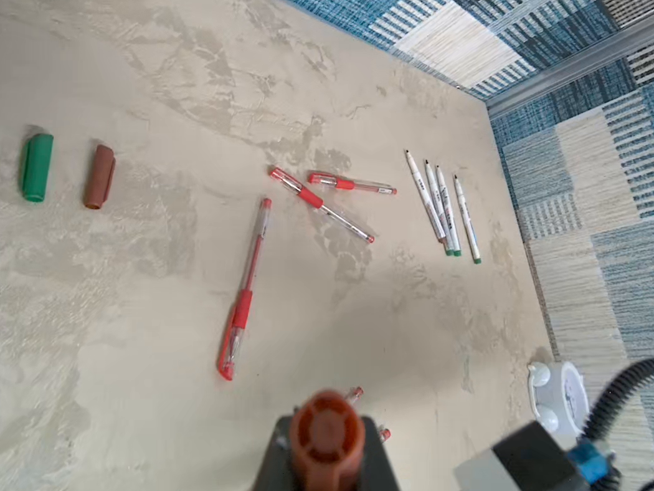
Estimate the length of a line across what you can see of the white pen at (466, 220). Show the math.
Actual size ~ 13.8 cm
Opposite edges: (455, 176), (478, 263)
Size in pixels = sqrt((478 - 455)**2 + (263 - 176)**2) = 90 px
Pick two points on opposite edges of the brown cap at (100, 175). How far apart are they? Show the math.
Actual size ~ 4.4 cm
Opposite edges: (92, 208), (108, 147)
Size in pixels = sqrt((108 - 92)**2 + (208 - 147)**2) = 63 px
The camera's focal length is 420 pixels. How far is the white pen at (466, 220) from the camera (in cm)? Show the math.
Distance = focal length * actual size / size in pixels = 420 * 13.8 / 90 = 64.4 cm
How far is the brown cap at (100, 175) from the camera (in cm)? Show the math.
Distance = focal length * actual size / size in pixels = 420 * 4.4 / 63 = 29.3 cm
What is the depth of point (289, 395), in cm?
35.3
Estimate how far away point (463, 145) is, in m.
0.746
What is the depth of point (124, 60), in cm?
34.2
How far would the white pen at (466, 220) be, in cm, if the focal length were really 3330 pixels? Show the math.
Distance = focal length * actual size / size in pixels = 3330 * 13.8 / 90 = 510.6 cm
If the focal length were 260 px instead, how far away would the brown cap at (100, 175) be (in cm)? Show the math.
Distance = focal length * actual size / size in pixels = 260 * 4.4 / 63 = 18.2 cm
